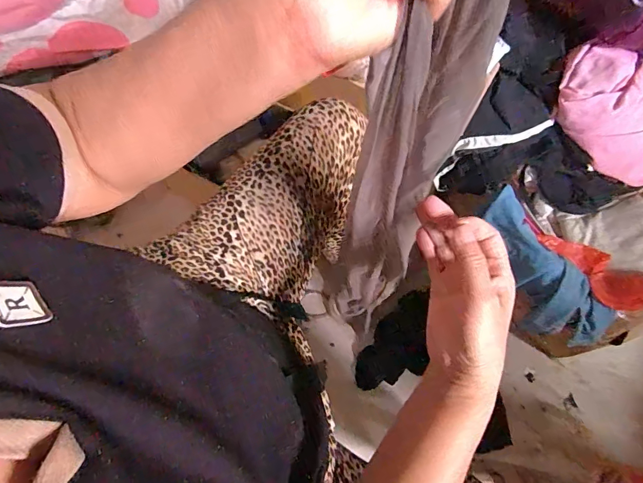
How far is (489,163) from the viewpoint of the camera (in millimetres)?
660

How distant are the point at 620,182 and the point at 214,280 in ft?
2.073

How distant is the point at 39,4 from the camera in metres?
0.860

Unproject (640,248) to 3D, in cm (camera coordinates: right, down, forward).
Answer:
(49.1, 1.1, 60.7)

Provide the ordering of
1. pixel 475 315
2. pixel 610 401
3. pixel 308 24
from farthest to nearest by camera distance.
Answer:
pixel 610 401
pixel 475 315
pixel 308 24

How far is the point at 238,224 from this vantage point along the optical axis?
20.46 inches

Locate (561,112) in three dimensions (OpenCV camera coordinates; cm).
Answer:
(36.0, -19.3, 59.9)

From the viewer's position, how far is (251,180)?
524mm

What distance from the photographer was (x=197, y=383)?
293 millimetres

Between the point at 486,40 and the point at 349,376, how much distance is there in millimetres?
785

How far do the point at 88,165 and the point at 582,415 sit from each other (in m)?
0.950

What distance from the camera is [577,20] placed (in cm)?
58.0

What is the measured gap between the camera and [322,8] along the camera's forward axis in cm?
19.0

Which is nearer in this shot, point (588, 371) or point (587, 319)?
point (587, 319)

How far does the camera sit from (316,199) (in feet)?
1.747

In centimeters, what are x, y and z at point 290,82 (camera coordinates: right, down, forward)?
(-1.6, -8.6, 22.5)

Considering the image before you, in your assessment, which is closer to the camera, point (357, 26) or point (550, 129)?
point (357, 26)

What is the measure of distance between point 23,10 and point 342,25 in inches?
37.40

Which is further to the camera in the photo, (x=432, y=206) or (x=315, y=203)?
(x=315, y=203)

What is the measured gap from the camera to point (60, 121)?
0.283 m

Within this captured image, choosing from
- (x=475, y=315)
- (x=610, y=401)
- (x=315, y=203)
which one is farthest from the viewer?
(x=610, y=401)

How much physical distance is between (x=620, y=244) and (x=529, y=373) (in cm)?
35.4

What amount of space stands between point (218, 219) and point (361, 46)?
35.9 centimetres
